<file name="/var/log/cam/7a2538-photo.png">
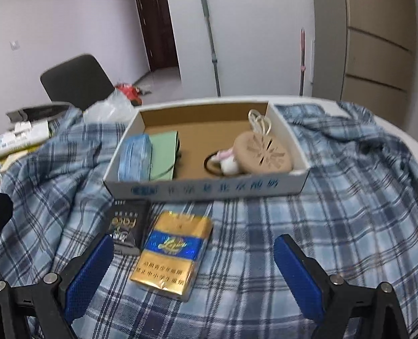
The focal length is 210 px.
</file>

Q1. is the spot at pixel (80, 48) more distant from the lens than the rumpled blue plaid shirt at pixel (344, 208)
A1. yes

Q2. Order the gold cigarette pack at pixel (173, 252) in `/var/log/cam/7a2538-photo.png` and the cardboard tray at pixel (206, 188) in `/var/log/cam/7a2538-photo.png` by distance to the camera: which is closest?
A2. The gold cigarette pack.

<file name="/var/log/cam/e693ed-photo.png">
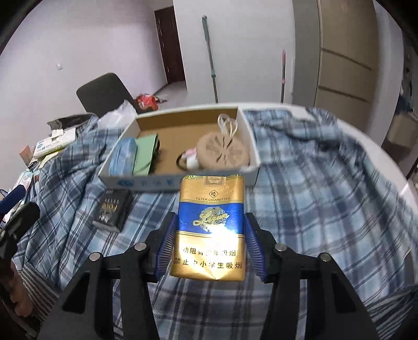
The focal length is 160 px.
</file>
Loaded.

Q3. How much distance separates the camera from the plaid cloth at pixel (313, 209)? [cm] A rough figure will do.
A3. About 17 cm from the camera.

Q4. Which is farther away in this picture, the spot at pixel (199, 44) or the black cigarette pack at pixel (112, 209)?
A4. The farther one is the spot at pixel (199, 44).

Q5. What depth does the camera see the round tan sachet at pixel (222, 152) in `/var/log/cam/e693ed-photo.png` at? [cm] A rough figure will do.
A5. That's 23 cm.

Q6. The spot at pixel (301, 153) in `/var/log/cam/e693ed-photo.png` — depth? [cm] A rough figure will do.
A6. Estimated at 25 cm.

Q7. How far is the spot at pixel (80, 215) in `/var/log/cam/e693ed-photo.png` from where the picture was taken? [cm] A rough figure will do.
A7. It's roughly 21 cm from the lens.

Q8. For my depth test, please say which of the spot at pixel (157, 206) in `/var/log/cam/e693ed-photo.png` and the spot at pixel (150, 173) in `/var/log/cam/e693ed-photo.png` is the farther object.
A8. That would be the spot at pixel (150, 173) in `/var/log/cam/e693ed-photo.png`.

